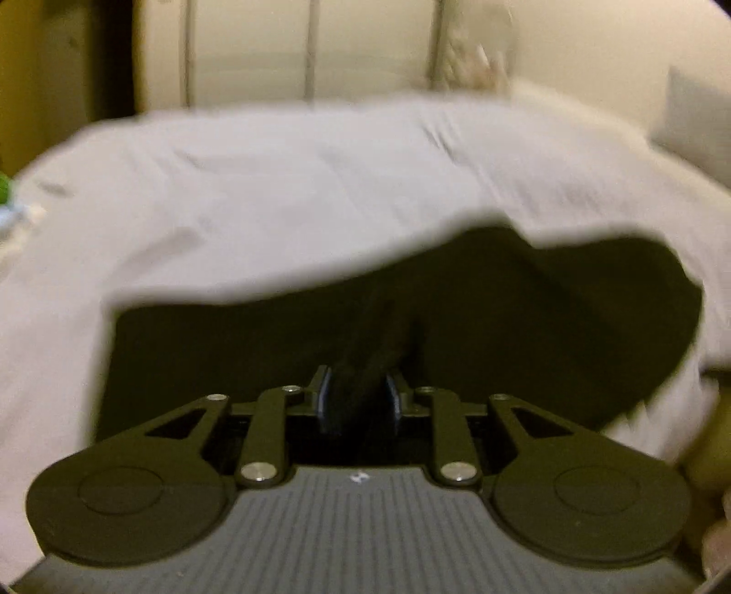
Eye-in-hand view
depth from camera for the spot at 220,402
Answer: 0.09 m
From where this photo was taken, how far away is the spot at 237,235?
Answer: 0.39 m
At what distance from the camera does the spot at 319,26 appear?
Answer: 1.63 m
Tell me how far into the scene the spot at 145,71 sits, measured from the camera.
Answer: 1.41 m
